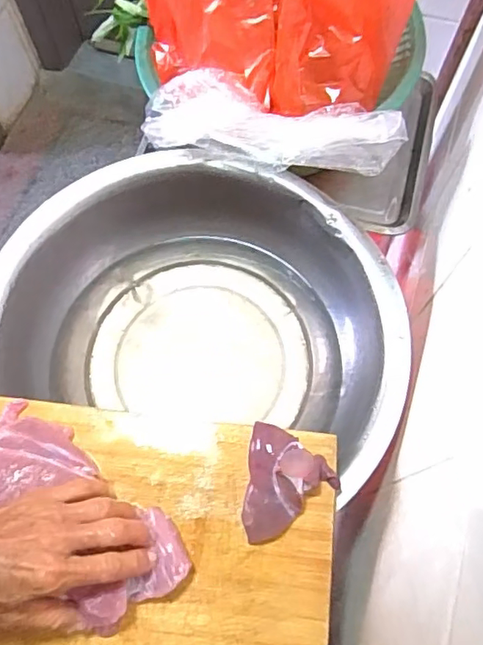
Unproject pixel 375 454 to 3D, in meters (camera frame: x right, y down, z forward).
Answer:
(0.122, 0.120, 0.490)

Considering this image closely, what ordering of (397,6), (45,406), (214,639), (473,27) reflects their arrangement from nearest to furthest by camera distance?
(214,639) < (45,406) < (397,6) < (473,27)

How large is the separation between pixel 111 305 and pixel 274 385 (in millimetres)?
221

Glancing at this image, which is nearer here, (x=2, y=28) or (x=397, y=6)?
(x=397, y=6)

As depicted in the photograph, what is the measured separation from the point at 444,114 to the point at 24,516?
84.5cm

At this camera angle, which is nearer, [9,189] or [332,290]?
[332,290]

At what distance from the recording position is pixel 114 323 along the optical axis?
657 mm

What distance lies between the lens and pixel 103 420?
48.8 centimetres

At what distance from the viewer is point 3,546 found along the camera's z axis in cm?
37.1

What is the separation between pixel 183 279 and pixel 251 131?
0.20 metres

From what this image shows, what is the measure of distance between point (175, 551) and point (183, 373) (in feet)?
0.82

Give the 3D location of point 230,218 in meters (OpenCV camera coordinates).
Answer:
(-0.013, -0.130, 0.670)

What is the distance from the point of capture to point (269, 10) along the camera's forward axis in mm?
619

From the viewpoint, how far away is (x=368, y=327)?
0.58 m

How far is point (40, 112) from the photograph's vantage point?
60.38 inches

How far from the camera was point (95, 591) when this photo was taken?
0.40 meters

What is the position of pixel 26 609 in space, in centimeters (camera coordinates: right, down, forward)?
(-15.3, 20.4, 38.3)

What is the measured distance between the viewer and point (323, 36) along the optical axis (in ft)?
1.97

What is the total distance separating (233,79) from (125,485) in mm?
448

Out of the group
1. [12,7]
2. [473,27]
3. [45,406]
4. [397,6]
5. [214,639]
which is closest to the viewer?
[214,639]

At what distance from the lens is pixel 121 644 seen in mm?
420

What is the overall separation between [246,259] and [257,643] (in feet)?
1.36

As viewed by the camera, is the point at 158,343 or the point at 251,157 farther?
the point at 158,343
